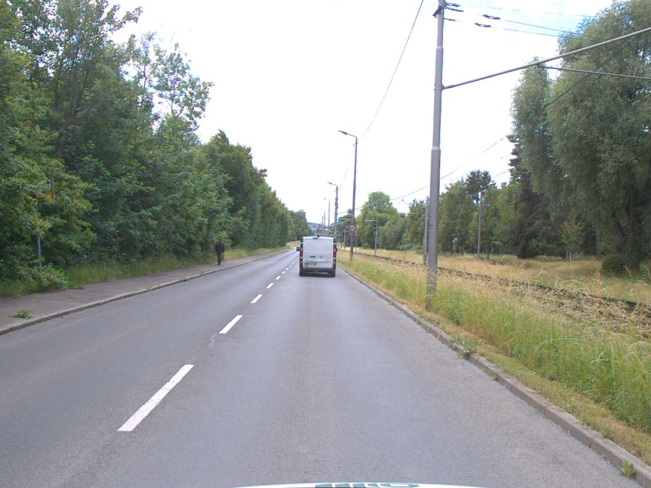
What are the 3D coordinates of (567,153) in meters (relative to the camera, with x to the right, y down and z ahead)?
(15.28, -5.48, 41.29)

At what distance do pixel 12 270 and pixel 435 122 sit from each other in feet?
35.5

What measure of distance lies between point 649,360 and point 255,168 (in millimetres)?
74982

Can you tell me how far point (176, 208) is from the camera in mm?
34659

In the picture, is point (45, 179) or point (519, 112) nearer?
point (45, 179)

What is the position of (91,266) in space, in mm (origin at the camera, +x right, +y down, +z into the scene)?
(-8180, 762, 23104)

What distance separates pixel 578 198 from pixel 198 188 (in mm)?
30863

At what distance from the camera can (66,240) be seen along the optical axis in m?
19.0

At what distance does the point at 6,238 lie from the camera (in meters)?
15.6

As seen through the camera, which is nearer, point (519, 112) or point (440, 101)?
point (440, 101)

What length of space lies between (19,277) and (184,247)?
20375mm

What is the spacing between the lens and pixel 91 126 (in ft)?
77.4

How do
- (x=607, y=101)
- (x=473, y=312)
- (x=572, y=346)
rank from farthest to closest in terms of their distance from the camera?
(x=607, y=101)
(x=473, y=312)
(x=572, y=346)

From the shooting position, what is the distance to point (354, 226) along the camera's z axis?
46734 millimetres

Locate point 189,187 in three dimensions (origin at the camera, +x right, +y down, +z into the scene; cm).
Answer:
(-676, -269, 3278)

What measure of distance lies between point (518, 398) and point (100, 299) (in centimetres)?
1300

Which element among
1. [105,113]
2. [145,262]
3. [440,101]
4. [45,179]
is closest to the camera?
[440,101]

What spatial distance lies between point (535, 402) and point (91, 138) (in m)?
20.7

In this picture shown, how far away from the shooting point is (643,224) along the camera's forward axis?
144 ft

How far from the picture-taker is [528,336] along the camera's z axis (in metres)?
8.49

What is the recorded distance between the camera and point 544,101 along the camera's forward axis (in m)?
46.1

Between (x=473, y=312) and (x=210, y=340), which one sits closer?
(x=210, y=340)

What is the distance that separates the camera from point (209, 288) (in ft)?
73.9
